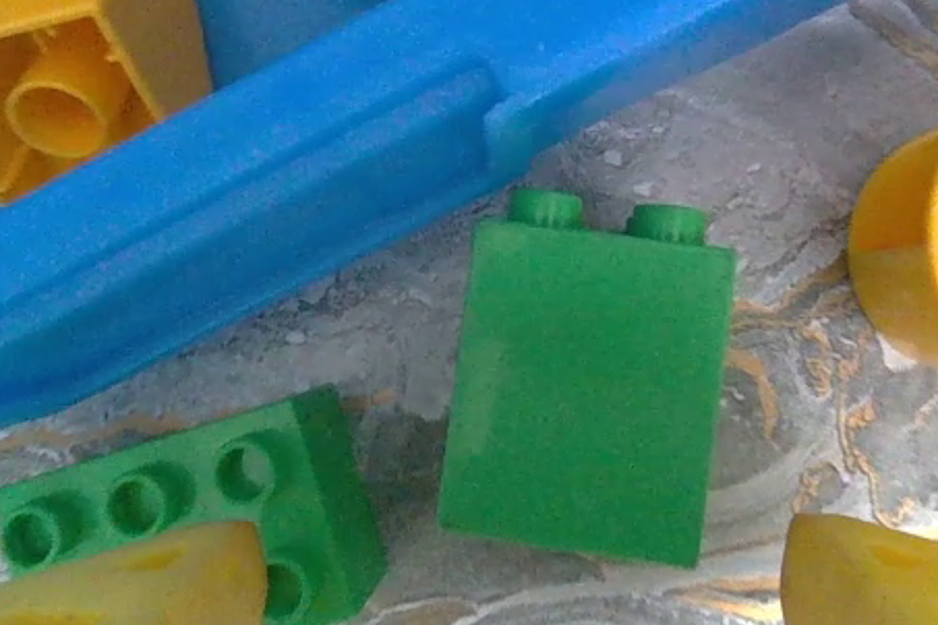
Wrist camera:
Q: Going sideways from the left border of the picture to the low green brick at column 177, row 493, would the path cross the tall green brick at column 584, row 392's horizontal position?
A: no
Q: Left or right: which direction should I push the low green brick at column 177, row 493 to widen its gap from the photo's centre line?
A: left
